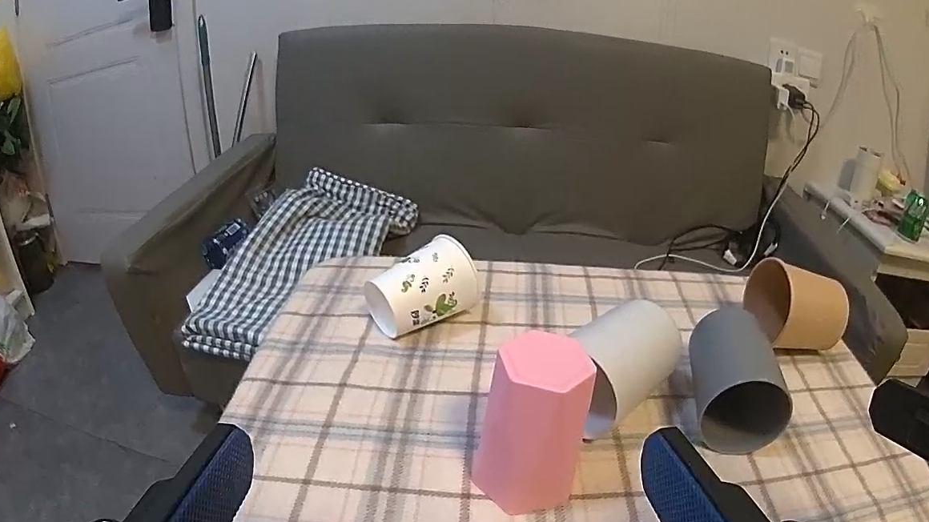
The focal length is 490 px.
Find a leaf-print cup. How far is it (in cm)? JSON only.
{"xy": [424, 287], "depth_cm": 40.4}
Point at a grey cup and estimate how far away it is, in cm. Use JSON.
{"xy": [738, 379], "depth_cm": 28.0}
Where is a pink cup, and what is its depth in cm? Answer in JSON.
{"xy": [532, 421], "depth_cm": 24.2}
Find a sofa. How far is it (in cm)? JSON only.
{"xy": [512, 137], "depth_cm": 102.3}
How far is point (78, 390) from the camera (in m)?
1.03
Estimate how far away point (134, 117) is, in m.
1.25
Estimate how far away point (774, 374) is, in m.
0.28
